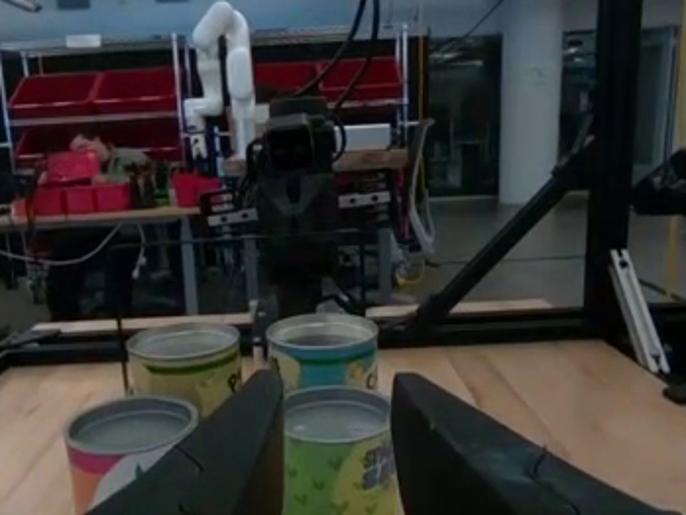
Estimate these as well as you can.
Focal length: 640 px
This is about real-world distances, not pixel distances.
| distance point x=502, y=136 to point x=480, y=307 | 489.5 centimetres. |
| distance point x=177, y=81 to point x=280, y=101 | 411.6 centimetres. |
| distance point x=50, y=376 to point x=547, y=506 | 77.8 centimetres. |
